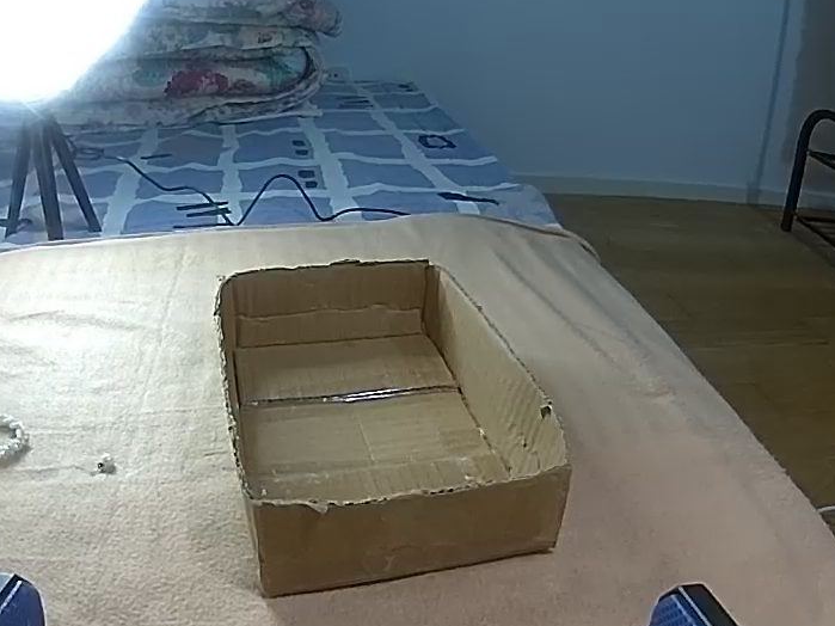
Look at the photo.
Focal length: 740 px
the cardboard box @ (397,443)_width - 0.192 m
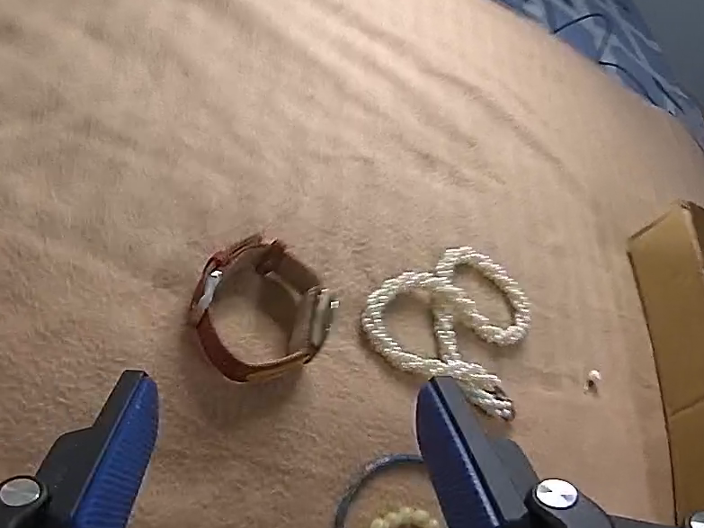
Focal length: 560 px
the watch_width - 0.057 m
